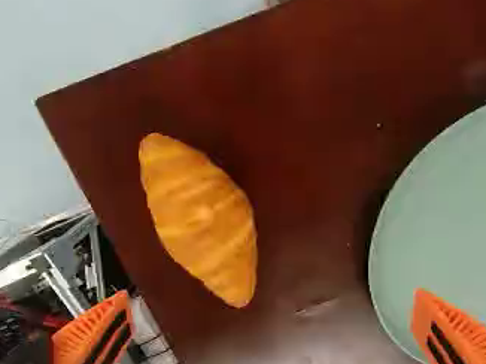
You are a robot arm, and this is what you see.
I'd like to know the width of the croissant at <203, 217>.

67 millimeters

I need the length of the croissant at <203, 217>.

121 millimeters

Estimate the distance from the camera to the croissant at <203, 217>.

242 millimeters

